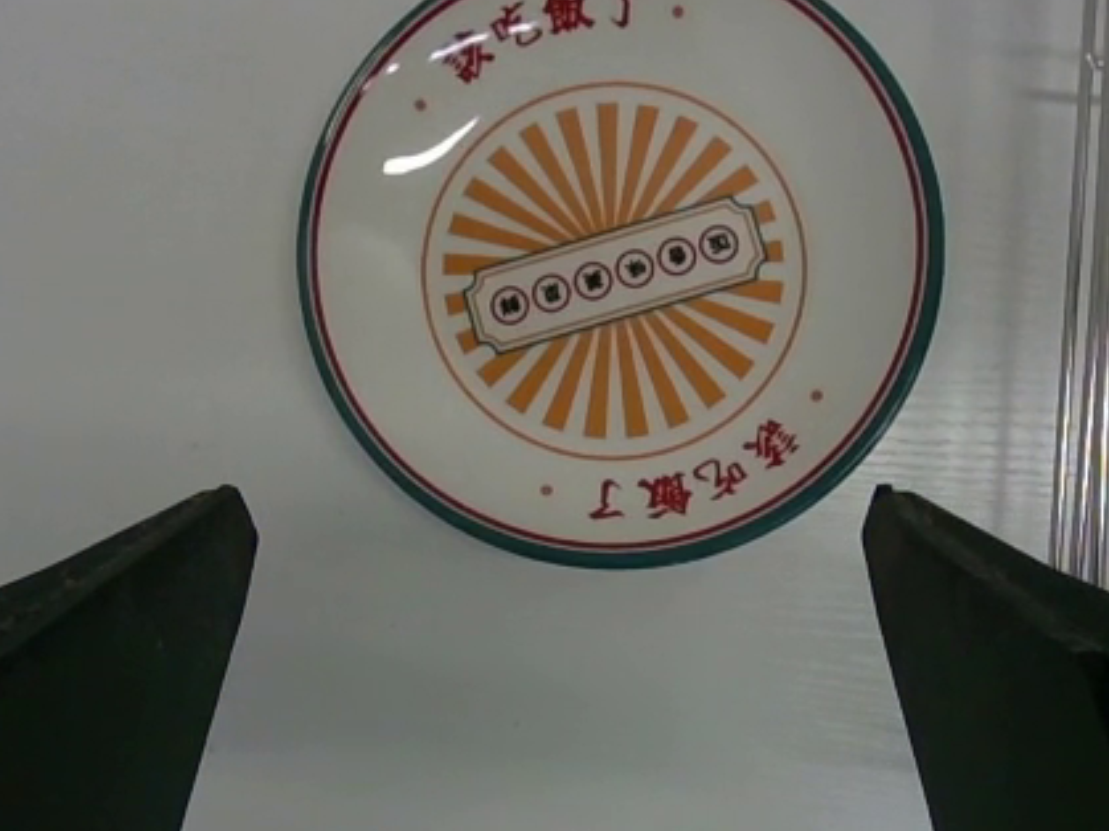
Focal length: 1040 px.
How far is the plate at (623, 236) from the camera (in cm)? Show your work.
Actual size ≈ 20.2 cm
Edge pixels: (300, 250), (940, 250)
Apparent size = 940 - 300 = 640 px
Depth = focal length * actual size / apparent size = 1040 * 20.2 / 640 = 32.8 cm
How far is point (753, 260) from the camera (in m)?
0.335
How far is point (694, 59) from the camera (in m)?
0.339
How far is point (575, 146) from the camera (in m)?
0.343
